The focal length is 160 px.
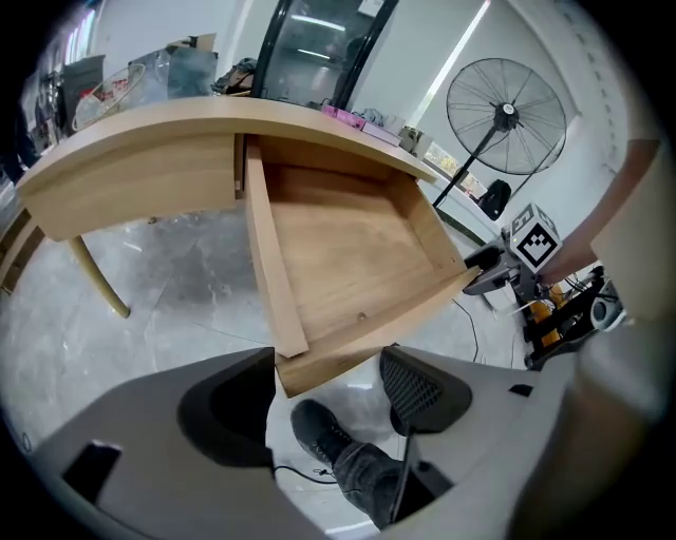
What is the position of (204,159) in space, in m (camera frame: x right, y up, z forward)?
(-0.158, 0.135, 0.139)

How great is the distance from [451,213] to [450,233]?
248 millimetres

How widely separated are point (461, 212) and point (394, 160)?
195.7 centimetres

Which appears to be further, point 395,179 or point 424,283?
point 395,179

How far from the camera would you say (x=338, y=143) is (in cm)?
16.4

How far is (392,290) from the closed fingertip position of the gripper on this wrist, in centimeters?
15.7

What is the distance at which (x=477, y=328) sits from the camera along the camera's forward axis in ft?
2.549

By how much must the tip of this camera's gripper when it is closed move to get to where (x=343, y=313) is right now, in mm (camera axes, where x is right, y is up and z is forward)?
(4, -1, 82)

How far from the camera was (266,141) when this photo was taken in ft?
0.671

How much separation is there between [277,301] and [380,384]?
1.707 feet

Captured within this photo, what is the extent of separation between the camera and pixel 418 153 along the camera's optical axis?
3.638 feet

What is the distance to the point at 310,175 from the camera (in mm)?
274

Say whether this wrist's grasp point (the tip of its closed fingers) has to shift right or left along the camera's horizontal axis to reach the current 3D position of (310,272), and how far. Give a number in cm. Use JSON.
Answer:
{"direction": "left", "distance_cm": 3.8}

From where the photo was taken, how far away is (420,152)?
1.101 m

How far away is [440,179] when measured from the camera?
1276mm

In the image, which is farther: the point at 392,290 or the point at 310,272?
the point at 392,290

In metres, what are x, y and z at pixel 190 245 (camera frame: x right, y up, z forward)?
(-0.530, 0.091, 0.470)

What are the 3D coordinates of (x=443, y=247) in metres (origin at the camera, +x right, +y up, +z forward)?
(0.227, 0.047, 0.292)

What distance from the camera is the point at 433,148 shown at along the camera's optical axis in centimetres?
126.6

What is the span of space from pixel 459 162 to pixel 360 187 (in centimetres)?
190.3

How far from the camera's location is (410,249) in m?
0.305

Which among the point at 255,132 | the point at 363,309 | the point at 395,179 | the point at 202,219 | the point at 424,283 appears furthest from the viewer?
the point at 202,219

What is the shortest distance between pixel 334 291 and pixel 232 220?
2.074 feet

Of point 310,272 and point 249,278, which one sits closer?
point 310,272

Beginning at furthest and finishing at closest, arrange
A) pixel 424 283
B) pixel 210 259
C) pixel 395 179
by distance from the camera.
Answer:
pixel 210 259, pixel 395 179, pixel 424 283

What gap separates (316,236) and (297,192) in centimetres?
9.0

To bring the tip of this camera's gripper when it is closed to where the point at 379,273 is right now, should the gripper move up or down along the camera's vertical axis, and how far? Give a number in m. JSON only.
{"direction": "up", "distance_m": 0.047}
